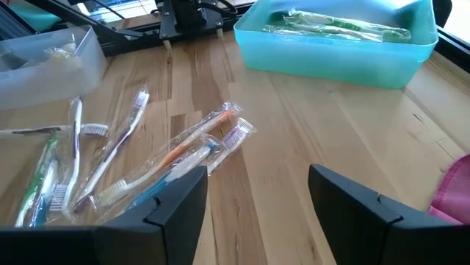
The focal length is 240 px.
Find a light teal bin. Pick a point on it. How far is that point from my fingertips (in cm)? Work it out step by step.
Where the fingertips would meet: at (263, 172), depth ≈ 10.9 cm
Light teal bin: at (338, 44), depth ≈ 29.8 cm
Forward = object depth - fingertip depth = 29.8 - 10.9 = 18.9 cm
Right of the fingertips ≈ 11.3 cm
Down from the fingertips ≈ -12.8 cm
Straight-line distance = √(forward² + right² + down²) = √(18.9² + 11.3² + (-12.8)²) = 25.5 cm
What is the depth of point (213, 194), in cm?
24.7
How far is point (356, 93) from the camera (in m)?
0.32
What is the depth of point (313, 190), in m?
0.10
